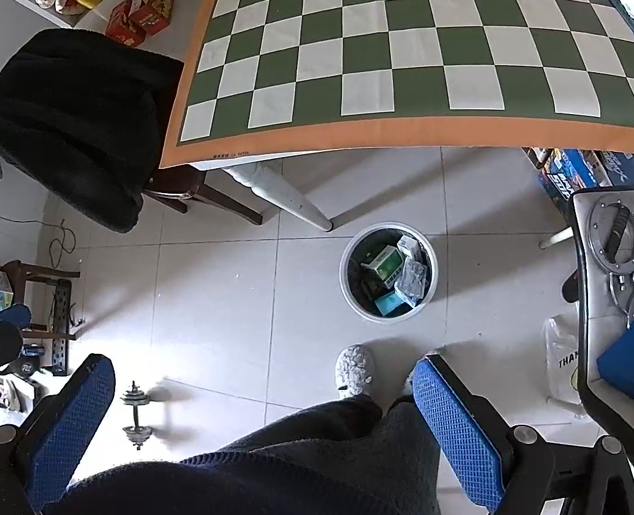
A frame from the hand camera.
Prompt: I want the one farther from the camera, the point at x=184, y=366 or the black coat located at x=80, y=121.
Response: The point at x=184, y=366.

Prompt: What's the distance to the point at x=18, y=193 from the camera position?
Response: 1.64 m.

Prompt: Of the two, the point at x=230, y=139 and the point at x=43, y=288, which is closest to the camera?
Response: The point at x=230, y=139.

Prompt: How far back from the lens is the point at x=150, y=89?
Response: 1.03 m.

